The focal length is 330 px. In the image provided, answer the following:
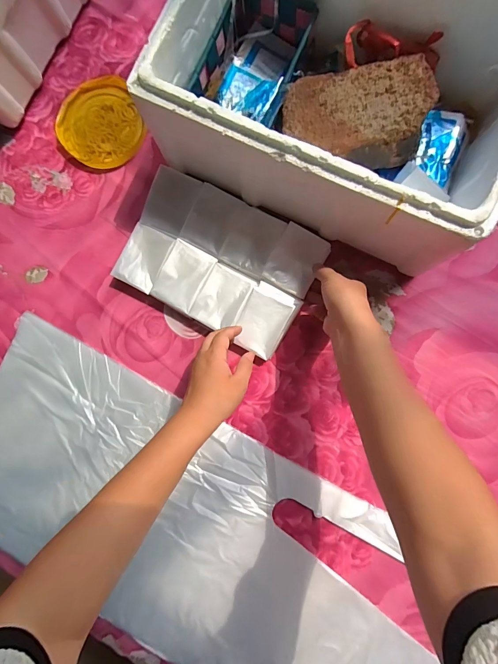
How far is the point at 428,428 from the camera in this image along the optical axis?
263 mm

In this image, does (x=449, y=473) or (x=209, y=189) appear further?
(x=209, y=189)

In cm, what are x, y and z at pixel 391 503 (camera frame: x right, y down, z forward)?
(11.7, 14.1, 27.0)

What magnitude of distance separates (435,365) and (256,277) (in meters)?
0.271

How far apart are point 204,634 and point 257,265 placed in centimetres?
49.8

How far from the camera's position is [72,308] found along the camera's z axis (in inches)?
19.26

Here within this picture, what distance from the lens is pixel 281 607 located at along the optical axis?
0.434 m

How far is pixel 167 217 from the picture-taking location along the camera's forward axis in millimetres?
456

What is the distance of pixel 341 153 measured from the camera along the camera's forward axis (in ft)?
1.265

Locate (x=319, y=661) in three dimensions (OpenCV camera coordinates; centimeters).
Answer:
(9.1, 42.1, 42.0)

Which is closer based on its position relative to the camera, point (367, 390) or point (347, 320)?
point (367, 390)

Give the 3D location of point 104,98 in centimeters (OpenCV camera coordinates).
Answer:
(-21.5, -34.8, 49.0)

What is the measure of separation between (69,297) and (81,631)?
39.5cm

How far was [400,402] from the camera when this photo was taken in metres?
0.280

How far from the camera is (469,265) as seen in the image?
0.448 metres

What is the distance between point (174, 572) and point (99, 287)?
0.417 m

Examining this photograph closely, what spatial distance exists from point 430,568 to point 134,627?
0.428 metres

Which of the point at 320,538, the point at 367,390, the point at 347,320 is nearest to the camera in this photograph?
the point at 367,390

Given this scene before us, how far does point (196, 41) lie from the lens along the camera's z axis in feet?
1.235

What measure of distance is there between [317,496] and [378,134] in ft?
1.485

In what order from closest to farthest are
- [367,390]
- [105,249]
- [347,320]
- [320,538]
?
[367,390]
[347,320]
[320,538]
[105,249]

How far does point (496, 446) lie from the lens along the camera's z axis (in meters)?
0.428
